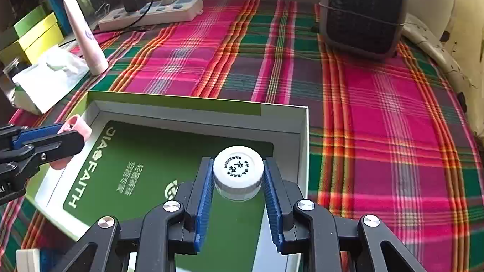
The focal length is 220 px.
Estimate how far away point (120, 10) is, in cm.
44.4
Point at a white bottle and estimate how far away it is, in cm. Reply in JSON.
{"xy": [238, 171], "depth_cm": 10.8}
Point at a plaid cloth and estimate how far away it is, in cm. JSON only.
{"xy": [397, 119], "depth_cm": 18.8}
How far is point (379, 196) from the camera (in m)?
0.14
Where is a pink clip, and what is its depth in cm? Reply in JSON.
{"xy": [77, 124], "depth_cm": 13.9}
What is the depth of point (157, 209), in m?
0.07
